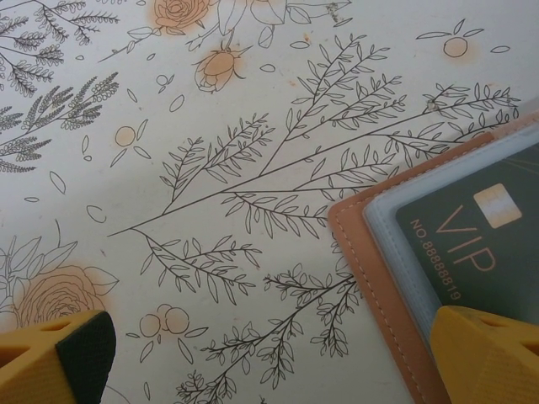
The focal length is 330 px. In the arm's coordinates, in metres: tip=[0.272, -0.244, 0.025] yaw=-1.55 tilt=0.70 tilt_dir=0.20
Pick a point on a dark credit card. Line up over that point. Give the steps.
Dark credit card: pixel (480, 236)
Where the gripper would land: (281, 318)
Gap right in the picture ≈ 0.060 m
Gap up in the picture ≈ 0.024 m
Picture right, in the arm's axes = (cos(yaw), sin(yaw)) = (cos(-1.55), sin(-1.55)) = (0.021, -1.000)
Picture up, in the arm's axes = (-sin(yaw), cos(yaw)) = (1.000, 0.021)
Move = gap right × picture right + gap up × picture up = 0.060 × (0.021, -1.000) + 0.024 × (1.000, 0.021) = (0.025, -0.059) m
Goal = tip + move = (0.272, -0.244) + (0.025, -0.059) = (0.297, -0.303) m
Distance to move = √(0.025² + (-0.059)²) = 0.064 m
Lined up already (within 0.02 m)? 0.064 ≥ 0.02, so no
